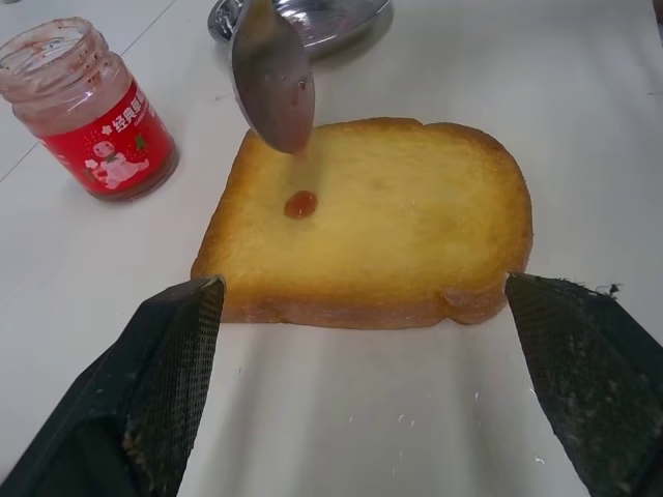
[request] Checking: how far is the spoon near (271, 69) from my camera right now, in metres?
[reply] 0.147 metres
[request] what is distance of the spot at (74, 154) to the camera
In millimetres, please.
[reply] 201 millimetres
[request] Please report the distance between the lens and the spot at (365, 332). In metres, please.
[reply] 0.161 metres
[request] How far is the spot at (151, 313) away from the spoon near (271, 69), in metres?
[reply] 0.108 metres
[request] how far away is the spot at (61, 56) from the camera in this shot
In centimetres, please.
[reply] 18.0 centimetres
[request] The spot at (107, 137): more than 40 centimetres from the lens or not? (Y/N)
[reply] N
